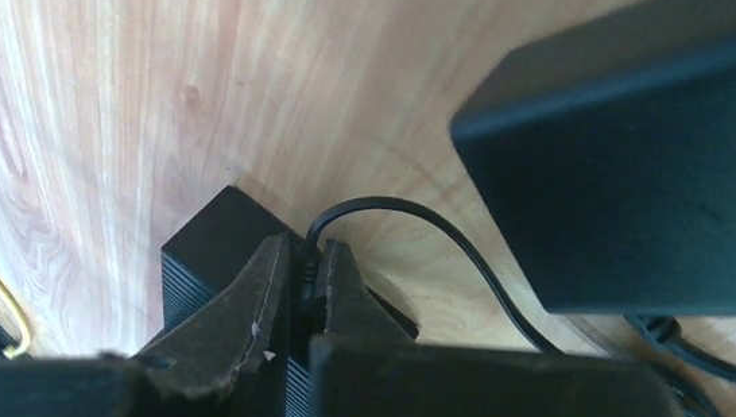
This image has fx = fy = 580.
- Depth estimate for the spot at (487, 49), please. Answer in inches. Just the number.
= 3.7
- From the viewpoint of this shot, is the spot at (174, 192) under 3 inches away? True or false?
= False.
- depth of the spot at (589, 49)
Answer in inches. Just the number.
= 2.8
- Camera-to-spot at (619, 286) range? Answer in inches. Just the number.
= 3.0
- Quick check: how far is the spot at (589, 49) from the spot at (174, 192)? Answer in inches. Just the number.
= 5.7
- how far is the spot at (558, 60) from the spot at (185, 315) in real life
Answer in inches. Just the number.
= 5.0
